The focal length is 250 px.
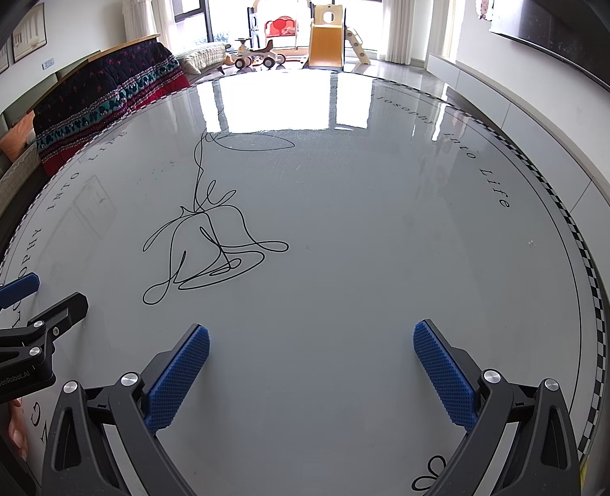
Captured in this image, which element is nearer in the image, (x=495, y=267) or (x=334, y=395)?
(x=334, y=395)

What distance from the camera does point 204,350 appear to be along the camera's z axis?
0.096 meters

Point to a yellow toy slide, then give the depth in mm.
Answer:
(327, 43), 1785 mm

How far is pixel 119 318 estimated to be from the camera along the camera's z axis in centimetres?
11.2

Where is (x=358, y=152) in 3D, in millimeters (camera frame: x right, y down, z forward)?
(45, -81, 196)

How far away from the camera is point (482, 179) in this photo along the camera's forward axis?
0.576 feet

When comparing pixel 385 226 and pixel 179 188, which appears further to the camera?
pixel 179 188

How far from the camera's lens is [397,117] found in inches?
9.86

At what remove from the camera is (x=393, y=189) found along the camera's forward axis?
0.538ft

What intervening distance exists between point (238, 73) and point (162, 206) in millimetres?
2713

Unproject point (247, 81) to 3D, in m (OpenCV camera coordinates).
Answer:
(-0.107, -0.309, 0.376)

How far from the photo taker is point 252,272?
128mm

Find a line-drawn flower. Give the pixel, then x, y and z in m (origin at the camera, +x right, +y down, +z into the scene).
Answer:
[206, 242], at (-0.060, -0.004, 0.142)

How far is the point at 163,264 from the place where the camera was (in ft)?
0.439

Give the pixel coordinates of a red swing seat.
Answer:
(281, 27)

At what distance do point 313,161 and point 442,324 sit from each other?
0.483 ft

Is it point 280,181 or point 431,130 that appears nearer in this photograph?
point 280,181

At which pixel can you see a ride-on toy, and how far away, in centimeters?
(253, 55), 202.1 centimeters

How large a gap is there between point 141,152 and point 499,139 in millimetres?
459

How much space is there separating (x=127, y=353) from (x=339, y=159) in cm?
19.8

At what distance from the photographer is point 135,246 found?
0.144 meters
